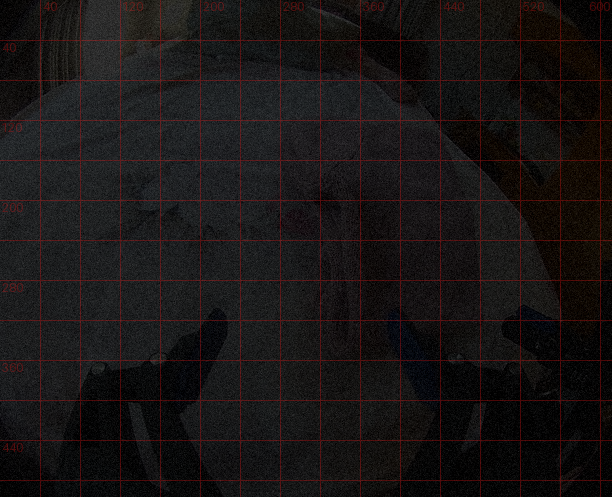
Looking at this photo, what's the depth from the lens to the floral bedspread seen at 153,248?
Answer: The depth is 15.8 cm.
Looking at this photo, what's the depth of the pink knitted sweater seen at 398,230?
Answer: 19.5 cm, roughly.
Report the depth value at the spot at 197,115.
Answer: That's 28.0 cm.
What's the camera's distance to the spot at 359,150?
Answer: Its depth is about 21.6 cm.
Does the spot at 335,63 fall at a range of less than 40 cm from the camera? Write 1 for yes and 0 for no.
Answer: 0
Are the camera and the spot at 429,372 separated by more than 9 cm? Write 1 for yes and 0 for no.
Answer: 0
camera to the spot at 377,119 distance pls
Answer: I'd say 48.6 cm.
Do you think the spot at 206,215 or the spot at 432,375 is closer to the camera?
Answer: The spot at 432,375 is closer to the camera.
